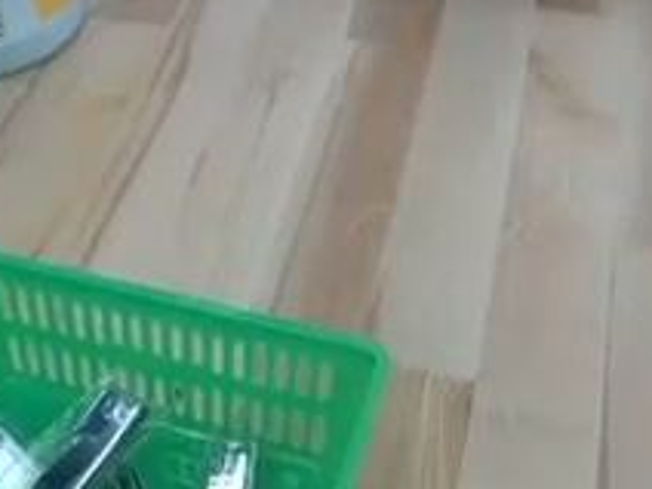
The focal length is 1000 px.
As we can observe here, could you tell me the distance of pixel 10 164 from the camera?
0.438m

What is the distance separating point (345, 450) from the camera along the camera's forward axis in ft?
0.928

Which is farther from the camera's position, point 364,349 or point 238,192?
point 238,192

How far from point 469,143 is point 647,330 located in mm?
119

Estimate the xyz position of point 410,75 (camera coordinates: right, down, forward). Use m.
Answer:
(0.037, -0.077, 0.486)

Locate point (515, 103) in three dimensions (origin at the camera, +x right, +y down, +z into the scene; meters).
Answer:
(0.083, -0.062, 0.472)

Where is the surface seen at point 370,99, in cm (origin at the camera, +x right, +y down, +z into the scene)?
(1.9, -6.5, 47.3)

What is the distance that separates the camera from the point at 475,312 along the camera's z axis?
0.385 m

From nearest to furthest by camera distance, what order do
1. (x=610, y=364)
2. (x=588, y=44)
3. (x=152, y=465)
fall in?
(x=152, y=465), (x=610, y=364), (x=588, y=44)

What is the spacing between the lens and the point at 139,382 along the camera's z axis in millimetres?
329

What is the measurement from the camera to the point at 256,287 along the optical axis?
390 mm

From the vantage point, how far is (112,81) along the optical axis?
481mm

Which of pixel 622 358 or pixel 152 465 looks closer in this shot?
pixel 152 465

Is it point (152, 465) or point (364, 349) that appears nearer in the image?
point (364, 349)

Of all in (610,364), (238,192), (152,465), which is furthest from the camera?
(238,192)

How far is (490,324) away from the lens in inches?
14.96

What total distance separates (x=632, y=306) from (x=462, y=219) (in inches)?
2.92

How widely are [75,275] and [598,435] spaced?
0.603 feet

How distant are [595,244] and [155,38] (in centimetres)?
23.6

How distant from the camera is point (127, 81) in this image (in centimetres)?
48.1

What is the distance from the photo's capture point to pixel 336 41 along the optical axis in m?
0.504

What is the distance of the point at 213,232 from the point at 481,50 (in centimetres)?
17.1

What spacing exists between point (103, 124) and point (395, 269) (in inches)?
6.14
